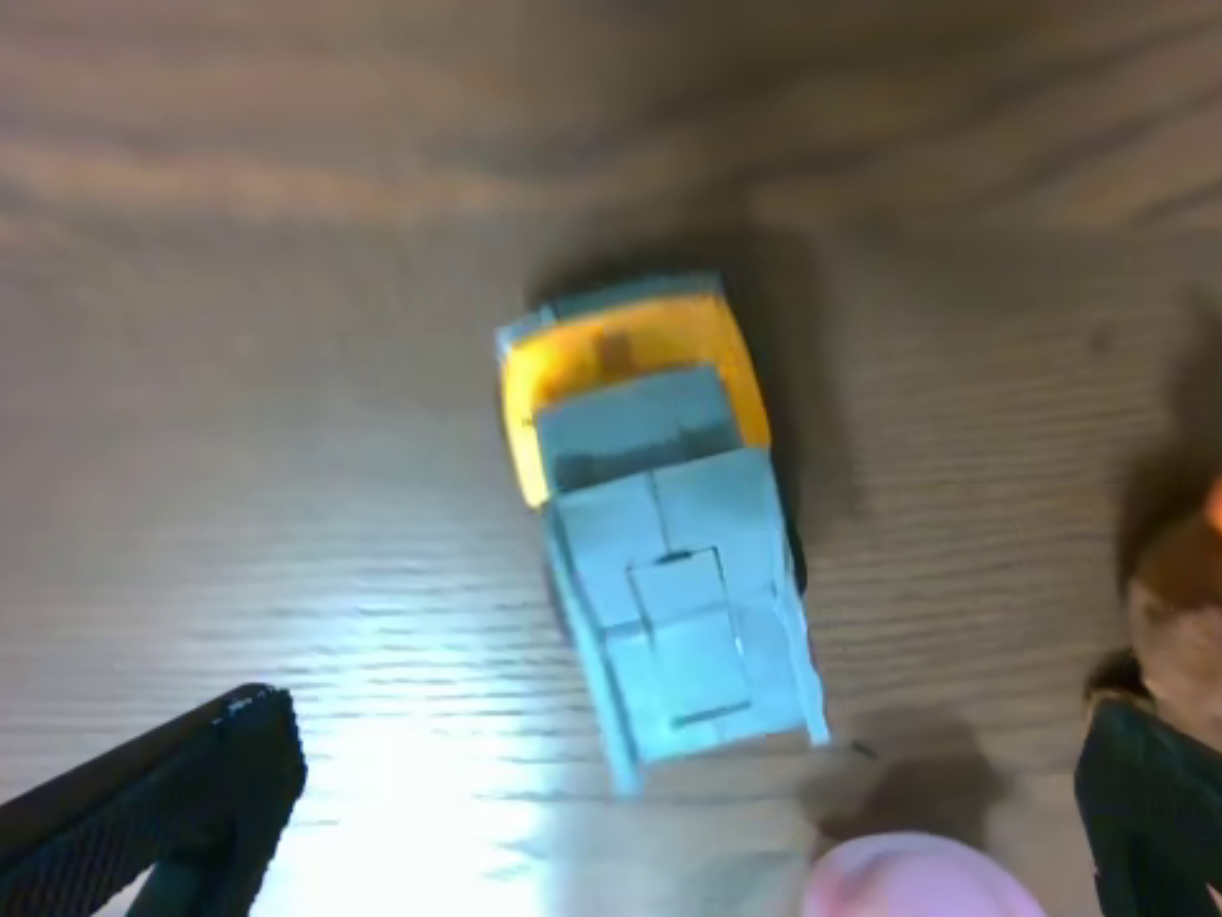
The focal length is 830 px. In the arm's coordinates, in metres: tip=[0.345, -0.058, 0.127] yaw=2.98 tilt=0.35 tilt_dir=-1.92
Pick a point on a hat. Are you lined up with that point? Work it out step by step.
Hat: pixel (915, 880)
Where the gripper would land: (655, 609)
Error right in the picture ≈ 0.076 m
Error up in the picture ≈ -0.096 m
Picture right, in the arm's axes = (cos(yaw), sin(yaw)) = (cos(2.98), sin(2.98)) = (-0.987, 0.161)
Picture up, in the arm's axes = (-sin(yaw), cos(yaw)) = (-0.161, -0.987)
Move = error right × picture right + error up × picture up = 0.076 × (-0.987, 0.161) + (-0.096) × (-0.161, -0.987) = (-0.060, 0.107) m
New position = tip + move = (0.345, -0.058) + (-0.060, 0.107) = (0.285, 0.049) m
Length of the move = √((-0.060)² + 0.107²) = 0.123 m
Lined up (within 0.02 m)? 0.123 ≥ 0.02, so no
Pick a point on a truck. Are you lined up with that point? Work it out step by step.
Truck: pixel (655, 523)
Where the gripper would land: (655, 609)
Error right in the picture ≈ 0.000 m
Error up in the picture ≈ 0.017 m
Picture right, in the arm's axes = (cos(yaw), sin(yaw)) = (cos(2.98), sin(2.98)) = (-0.987, 0.161)
Picture up, in the arm's axes = (-sin(yaw), cos(yaw)) = (-0.161, -0.987)
Move = error right × picture right + error up × picture up = 0.000 × (-0.987, 0.161) + 0.017 × (-0.161, -0.987) = (-0.003, -0.017) m
New position = tip + move = (0.345, -0.058) + (-0.003, -0.017) = (0.342, -0.075) m
Length of the move = √((-0.003)² + (-0.017)²) = 0.017 m
Lined up (within 0.02 m)? 0.017 < 0.02, so yes
